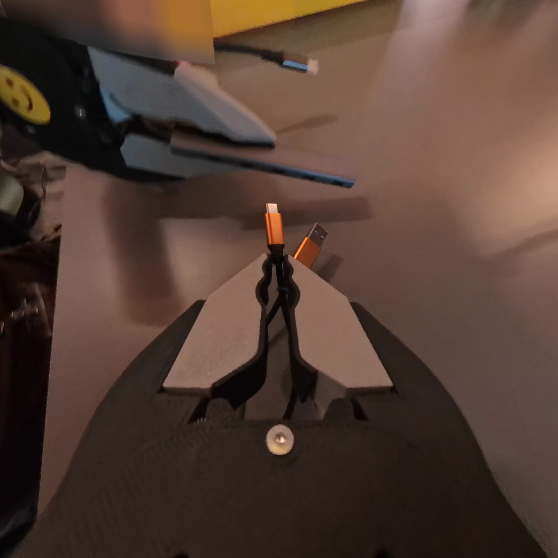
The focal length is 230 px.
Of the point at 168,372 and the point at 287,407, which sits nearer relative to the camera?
the point at 168,372

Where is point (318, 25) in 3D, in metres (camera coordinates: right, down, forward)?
(0.044, -0.284, 0.262)

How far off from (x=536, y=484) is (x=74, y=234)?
364 mm

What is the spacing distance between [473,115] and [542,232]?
12.2 centimetres

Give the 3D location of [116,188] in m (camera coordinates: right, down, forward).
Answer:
(-0.146, -0.081, 0.211)

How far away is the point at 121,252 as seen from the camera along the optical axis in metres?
0.192

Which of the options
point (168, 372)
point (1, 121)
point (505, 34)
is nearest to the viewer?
point (168, 372)

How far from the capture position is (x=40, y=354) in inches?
10.11

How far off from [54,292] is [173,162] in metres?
0.267

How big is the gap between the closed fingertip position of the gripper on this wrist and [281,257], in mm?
9

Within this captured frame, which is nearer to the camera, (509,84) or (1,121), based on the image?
(1,121)

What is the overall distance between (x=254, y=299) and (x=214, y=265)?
10.0 centimetres

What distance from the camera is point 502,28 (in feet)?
0.806

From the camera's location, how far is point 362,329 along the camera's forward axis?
83mm

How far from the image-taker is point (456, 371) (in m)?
0.154

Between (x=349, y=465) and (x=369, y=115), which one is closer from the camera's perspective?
(x=349, y=465)

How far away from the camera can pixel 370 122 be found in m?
0.219

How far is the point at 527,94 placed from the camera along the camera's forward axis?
21.9 cm

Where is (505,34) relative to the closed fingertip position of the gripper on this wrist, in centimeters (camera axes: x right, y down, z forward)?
(23.6, -23.9, 9.0)

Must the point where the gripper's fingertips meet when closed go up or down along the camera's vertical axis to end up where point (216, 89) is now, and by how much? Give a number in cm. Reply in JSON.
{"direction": "up", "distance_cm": 9.4}

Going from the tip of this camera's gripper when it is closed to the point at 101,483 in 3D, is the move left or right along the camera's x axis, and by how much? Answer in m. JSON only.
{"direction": "left", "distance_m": 0.035}

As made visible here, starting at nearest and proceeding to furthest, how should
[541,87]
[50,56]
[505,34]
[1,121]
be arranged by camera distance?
[50,56] < [1,121] < [541,87] < [505,34]

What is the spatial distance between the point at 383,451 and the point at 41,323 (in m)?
0.365

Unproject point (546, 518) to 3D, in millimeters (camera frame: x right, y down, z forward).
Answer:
(148, 133, 130)

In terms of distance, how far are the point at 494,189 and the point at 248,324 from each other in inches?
9.20

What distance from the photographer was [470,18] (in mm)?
253

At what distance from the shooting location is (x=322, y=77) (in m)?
0.239
